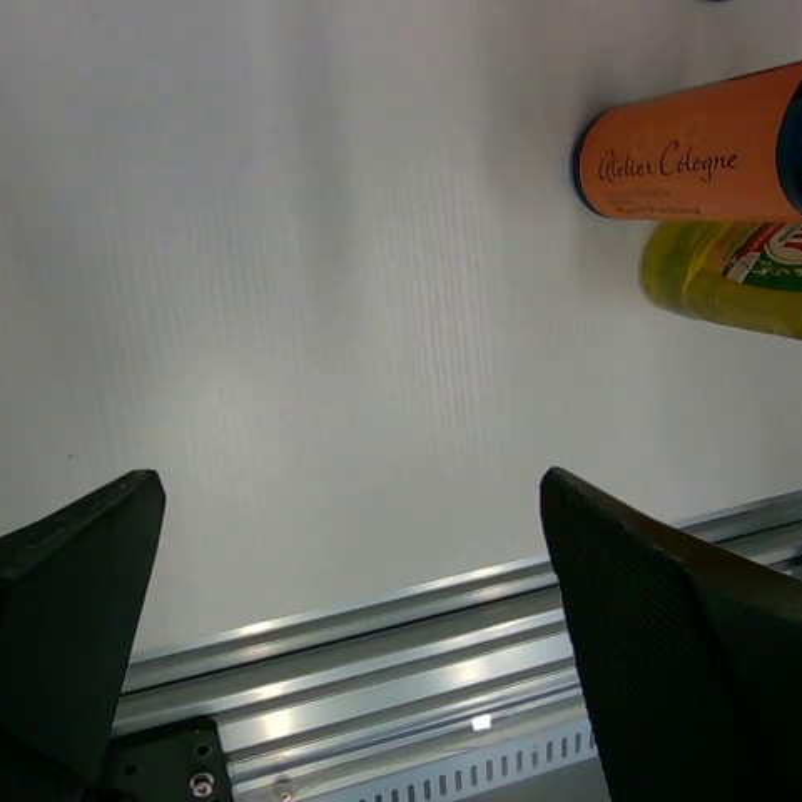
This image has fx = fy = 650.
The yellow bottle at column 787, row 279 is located 9.5in from the end effector's fingertips.
